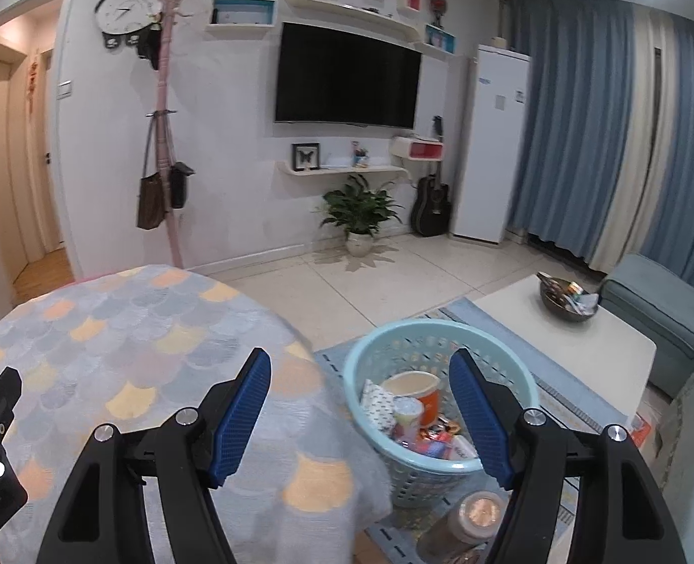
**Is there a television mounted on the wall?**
Yes, a television is mounted on the wall.

**What distance is the white coffee table at column 589, row 349 from the camera at in inches? Reply in plain English.**
Its depth is about 29.6 inches.

**Range to the spot at pixel column 342, row 442 in inches? Reply in plain English.**
8.6 inches from the camera.

**depth of the point at column 379, row 401
Answer in inches. Reply in plain English.**
17.0 inches, roughly.

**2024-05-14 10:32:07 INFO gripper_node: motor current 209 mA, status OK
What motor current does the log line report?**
The log line reports a motor current of 209 mA.

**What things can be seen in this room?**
There is a television, a potted plant, a guitar, a tall white cabinet or fridge, curtains, a low table with a bowl, a basket of items and a table with a patterned cloth.

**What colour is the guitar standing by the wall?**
The guitar is black.

**Ranking the dark bowl at column 567, row 298 and the point at column 414, row 389 by distance from the camera, which comes out farther? Reply in plain English.**
The dark bowl lies farther out.

